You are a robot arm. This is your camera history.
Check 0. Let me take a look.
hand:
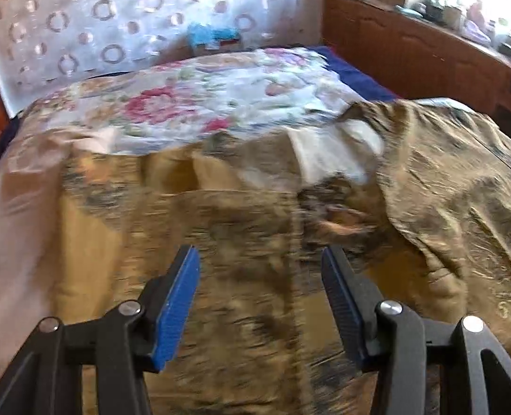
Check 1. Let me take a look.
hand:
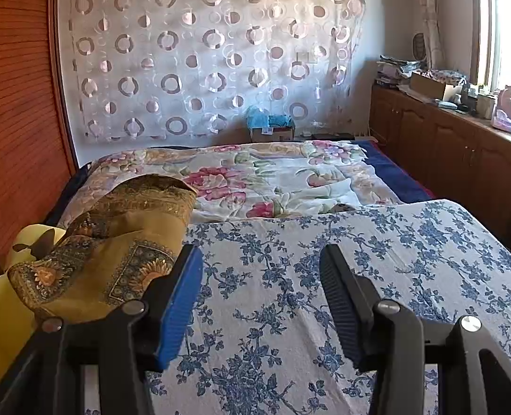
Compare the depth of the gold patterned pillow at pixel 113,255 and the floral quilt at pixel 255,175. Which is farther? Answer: the floral quilt
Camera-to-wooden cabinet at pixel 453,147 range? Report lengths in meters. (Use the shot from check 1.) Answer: approx. 1.349 metres
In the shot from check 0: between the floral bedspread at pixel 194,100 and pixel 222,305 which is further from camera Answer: the floral bedspread at pixel 194,100
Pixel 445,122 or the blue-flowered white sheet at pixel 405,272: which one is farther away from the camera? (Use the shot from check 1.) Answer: pixel 445,122
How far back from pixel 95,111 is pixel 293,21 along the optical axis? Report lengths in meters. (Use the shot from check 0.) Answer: approx. 0.872 metres
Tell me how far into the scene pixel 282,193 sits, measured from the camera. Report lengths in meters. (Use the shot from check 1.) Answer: approx. 1.093 metres
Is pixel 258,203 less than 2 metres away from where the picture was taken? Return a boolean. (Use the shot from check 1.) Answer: true
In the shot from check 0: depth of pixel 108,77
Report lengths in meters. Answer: approx. 1.074 metres
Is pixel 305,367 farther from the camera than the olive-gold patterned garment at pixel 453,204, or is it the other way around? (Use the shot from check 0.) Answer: the olive-gold patterned garment at pixel 453,204
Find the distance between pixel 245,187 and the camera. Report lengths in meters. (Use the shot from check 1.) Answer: approx. 1.151 metres
